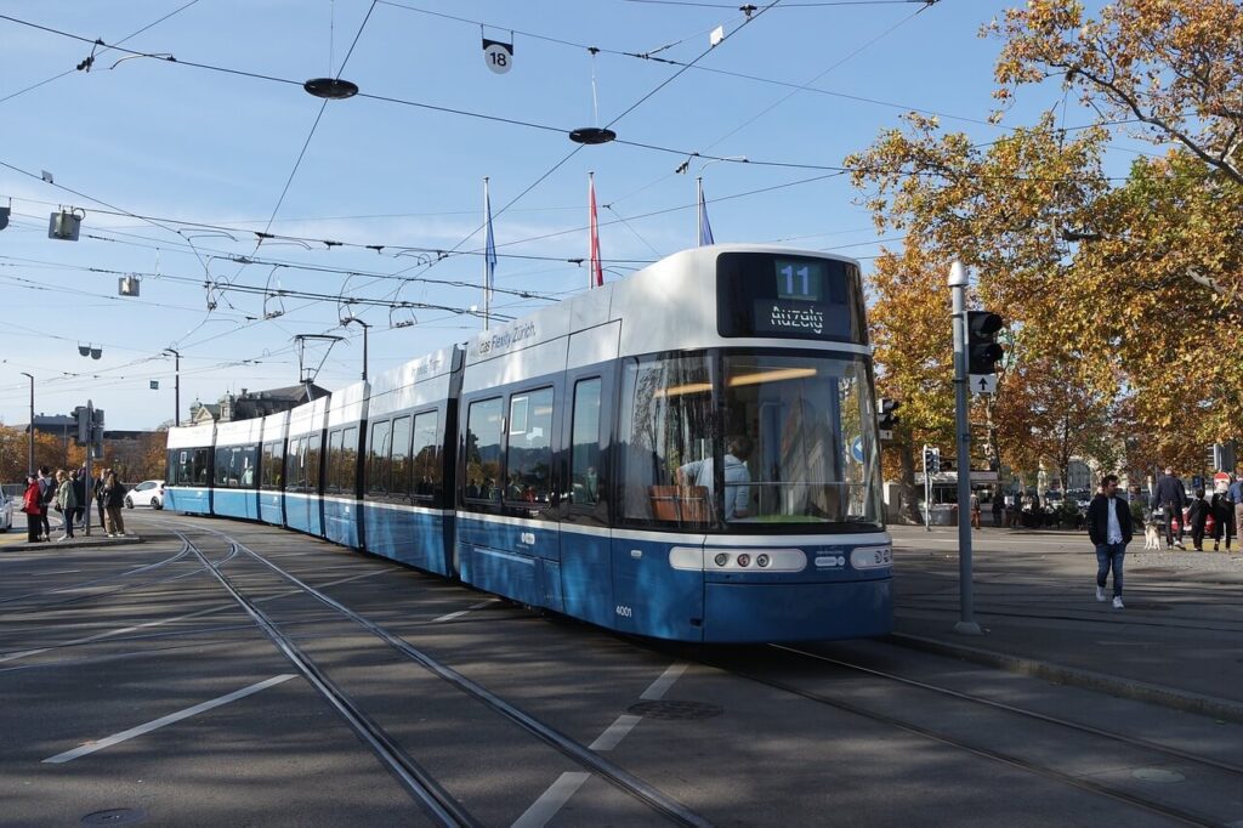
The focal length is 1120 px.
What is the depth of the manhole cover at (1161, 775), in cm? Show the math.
Edges: (1131, 775), (1183, 775)
True size ≈ 29.1 cm
Apparent size = 1183 - 1131 = 52 px
Depth = focal length × true size / apparent size = 1120 × 29.1 / 52 = 626.8 cm
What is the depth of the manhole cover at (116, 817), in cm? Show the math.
Edges: (81, 818), (142, 818)
True size ≈ 30.1 cm
Apparent size = 142 - 81 = 61 px
Depth = focal length × true size / apparent size = 1120 × 30.1 / 61 = 552.7 cm
